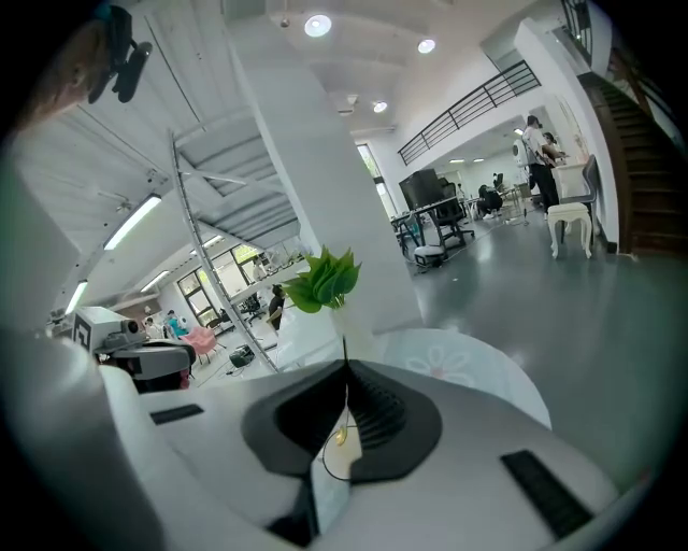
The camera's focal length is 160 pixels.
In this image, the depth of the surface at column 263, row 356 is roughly 65.9 cm.
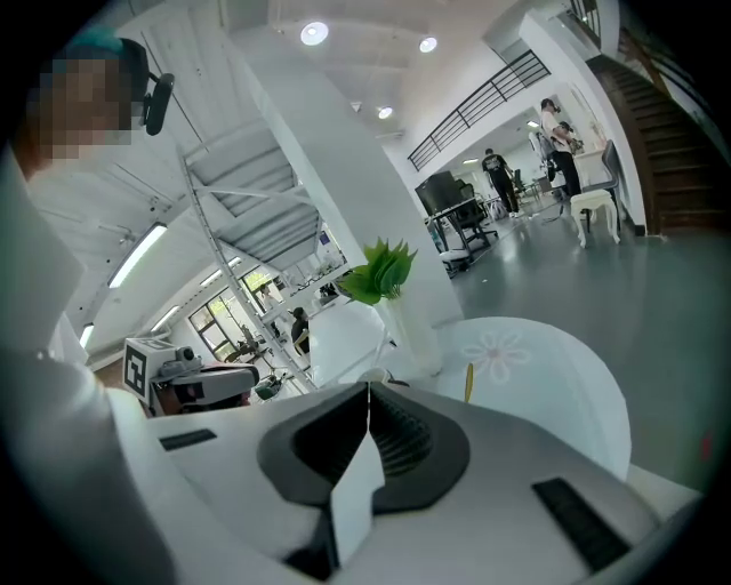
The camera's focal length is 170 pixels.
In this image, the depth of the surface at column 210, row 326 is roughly 398.1 cm.
